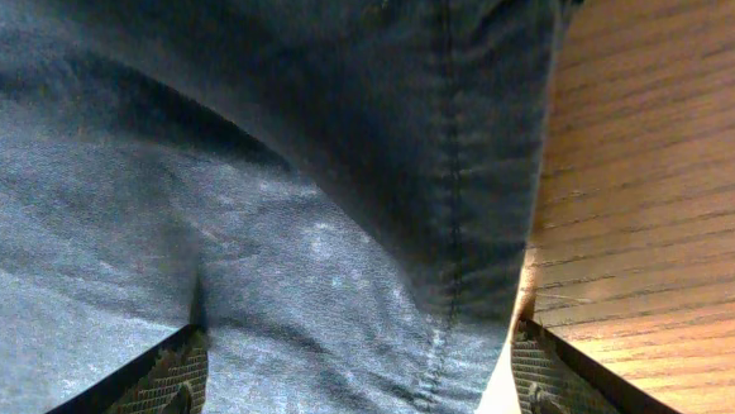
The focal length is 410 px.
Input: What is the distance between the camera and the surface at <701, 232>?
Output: Approx. 7.6cm
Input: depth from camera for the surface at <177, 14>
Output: Approx. 6.5cm
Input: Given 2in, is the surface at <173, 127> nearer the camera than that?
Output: No
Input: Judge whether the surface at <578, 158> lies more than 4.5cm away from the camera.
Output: Yes
